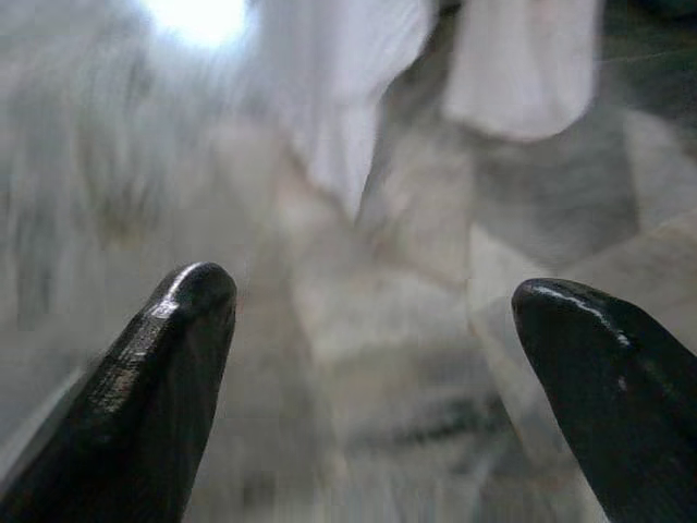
> How far into the scene is the spot at pixel 178,99, counting from the camera? Give it in inches. Answer in JSON.
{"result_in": 45.0}
> How far is the spot at pixel 467,507 from where the picture was taken? Give it in inches. Answer in JSON.
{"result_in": 24.8}
> Tell me how far it is between the spot at pixel 333,251 and the spot at pixel 56,263. Give it in inches. Answer in JSON.
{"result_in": 23.2}
> How much deeper does the spot at pixel 219,120 sit in the image than the spot at pixel 333,251? Give it in inches. Answer in JSON.
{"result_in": 8.6}
> Any idea how far the spot at pixel 467,507 is from the spot at pixel 614,396? Give it in inches. Answer in JSON.
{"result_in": 26.1}
> Where along the depth axis is the spot at pixel 330,300, counting from the camera? Give it in inches. Answer in JSON.
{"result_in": 32.2}
> is the spot at pixel 614,396 behind the spot at pixel 56,263 depth-wise
Answer in JSON.
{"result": false}
